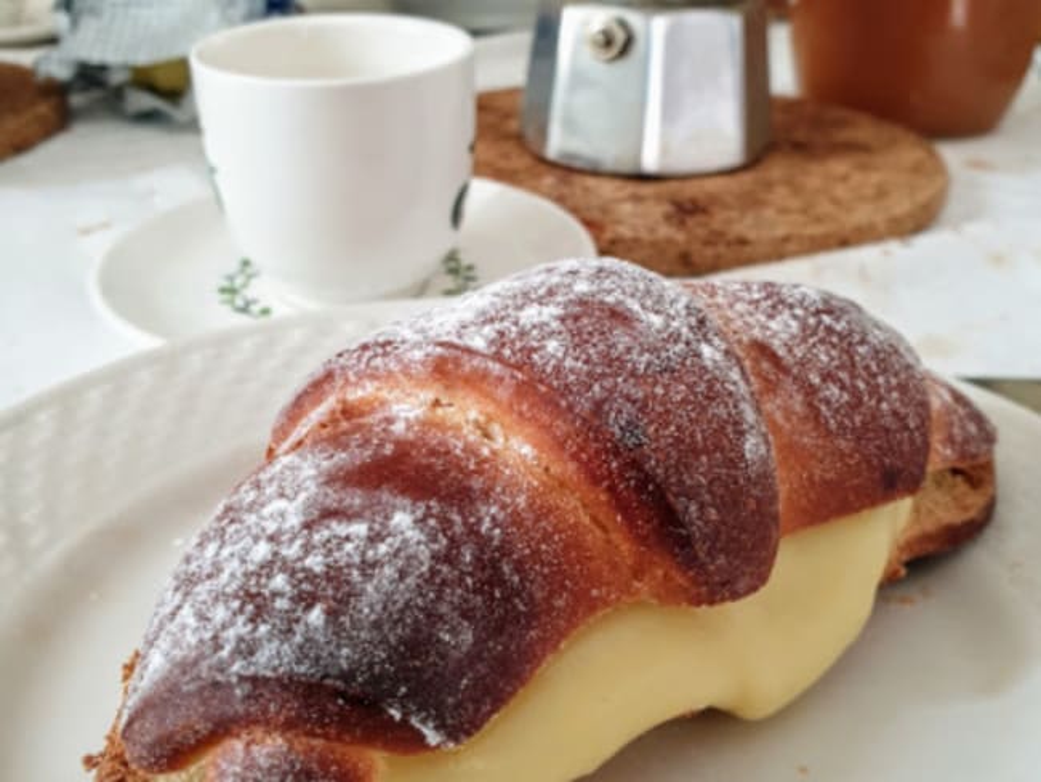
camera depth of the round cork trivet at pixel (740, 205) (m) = 0.543
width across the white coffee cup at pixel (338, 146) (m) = 0.073
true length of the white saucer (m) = 0.136
